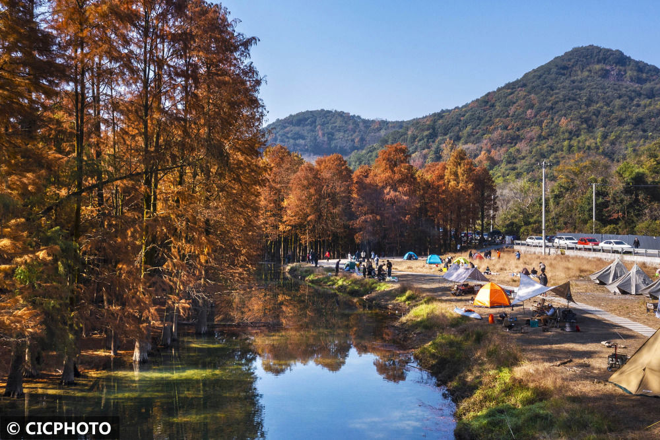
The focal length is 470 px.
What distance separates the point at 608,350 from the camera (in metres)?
18.7

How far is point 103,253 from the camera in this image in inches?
679

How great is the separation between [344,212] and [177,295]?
162ft

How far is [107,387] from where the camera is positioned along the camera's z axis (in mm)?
17922

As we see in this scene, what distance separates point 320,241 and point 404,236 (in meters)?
13.4

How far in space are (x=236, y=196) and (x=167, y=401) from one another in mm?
10214

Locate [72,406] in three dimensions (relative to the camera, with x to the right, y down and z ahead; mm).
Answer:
(-8648, 6267, 15828)

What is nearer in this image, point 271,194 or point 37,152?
point 37,152

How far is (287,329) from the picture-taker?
98.8 feet

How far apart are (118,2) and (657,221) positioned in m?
76.8

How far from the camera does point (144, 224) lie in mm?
17641

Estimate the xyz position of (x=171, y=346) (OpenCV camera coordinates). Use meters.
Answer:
(-8.39, 6.72, 25.03)

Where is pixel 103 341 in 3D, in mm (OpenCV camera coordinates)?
(-12038, 6448, 25047)

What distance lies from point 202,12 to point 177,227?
10678mm

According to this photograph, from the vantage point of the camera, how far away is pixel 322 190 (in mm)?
64625

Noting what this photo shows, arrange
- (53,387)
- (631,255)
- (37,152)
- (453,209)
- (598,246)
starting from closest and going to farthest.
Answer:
(37,152) → (53,387) → (631,255) → (598,246) → (453,209)

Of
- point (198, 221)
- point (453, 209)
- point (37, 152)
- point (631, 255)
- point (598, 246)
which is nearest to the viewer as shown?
point (37, 152)

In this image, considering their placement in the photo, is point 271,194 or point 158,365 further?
point 271,194

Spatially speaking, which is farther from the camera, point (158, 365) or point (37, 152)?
point (158, 365)

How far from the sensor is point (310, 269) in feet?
193

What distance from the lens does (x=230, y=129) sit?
23766 mm

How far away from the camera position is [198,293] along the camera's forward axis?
77.1 ft

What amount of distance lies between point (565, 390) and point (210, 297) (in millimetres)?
18151
